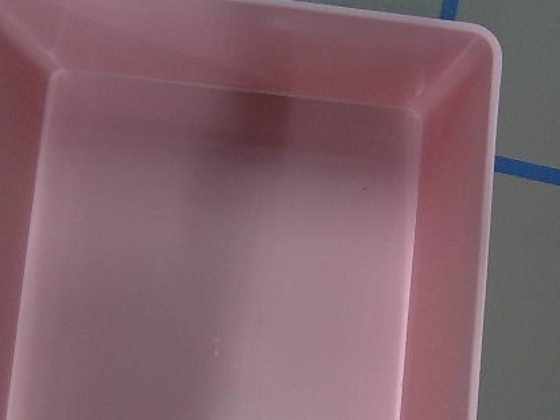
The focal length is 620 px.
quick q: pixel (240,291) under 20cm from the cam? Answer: nope
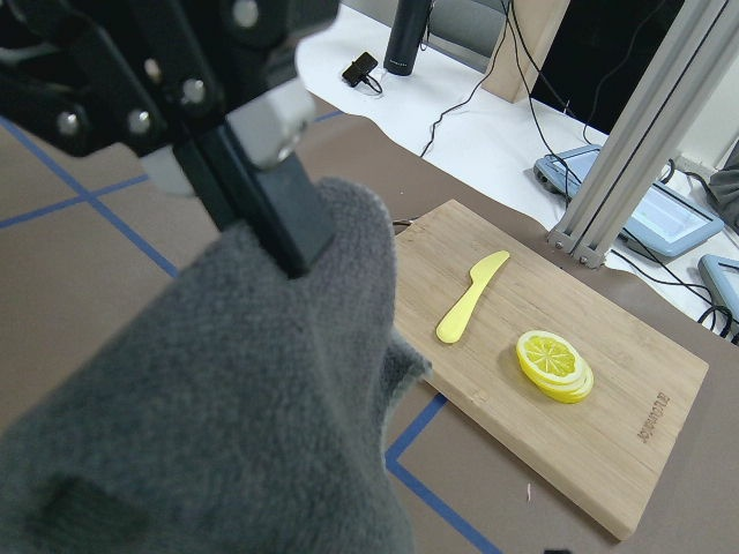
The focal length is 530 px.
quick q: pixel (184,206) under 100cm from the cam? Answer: yep
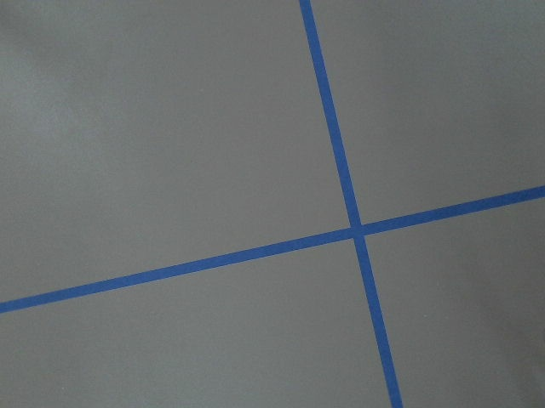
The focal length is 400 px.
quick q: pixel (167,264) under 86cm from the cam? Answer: yep
